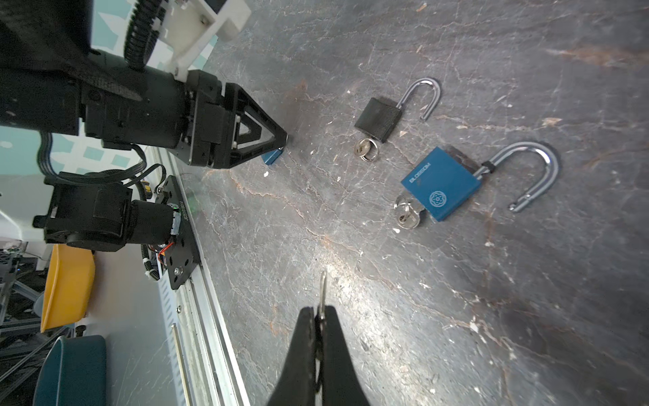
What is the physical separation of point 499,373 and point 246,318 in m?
0.224

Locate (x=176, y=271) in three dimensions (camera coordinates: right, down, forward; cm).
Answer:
(-21.0, 10.6, 33.5)

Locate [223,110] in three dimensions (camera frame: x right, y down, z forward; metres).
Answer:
(-0.077, -0.064, 0.184)

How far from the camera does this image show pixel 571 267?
0.121 meters

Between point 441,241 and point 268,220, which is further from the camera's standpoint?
point 268,220

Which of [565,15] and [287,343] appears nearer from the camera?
[565,15]

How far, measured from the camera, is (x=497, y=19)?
167 mm

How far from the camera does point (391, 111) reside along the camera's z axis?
18.9 cm

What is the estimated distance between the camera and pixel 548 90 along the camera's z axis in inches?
5.57

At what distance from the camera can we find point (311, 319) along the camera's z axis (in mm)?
83

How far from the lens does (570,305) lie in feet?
0.391

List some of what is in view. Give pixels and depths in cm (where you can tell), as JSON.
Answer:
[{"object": "thin metal key", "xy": [322, 288]}, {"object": "larger blue padlock", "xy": [440, 182], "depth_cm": 15.4}, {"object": "black padlock", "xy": [377, 117], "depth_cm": 19.5}]

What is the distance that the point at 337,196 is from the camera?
0.217 metres

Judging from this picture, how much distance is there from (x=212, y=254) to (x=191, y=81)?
0.220m

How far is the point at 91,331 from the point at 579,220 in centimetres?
83.7

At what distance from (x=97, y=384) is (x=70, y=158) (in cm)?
44.1

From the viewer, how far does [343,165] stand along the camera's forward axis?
0.220 meters

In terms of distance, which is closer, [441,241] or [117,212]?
[441,241]
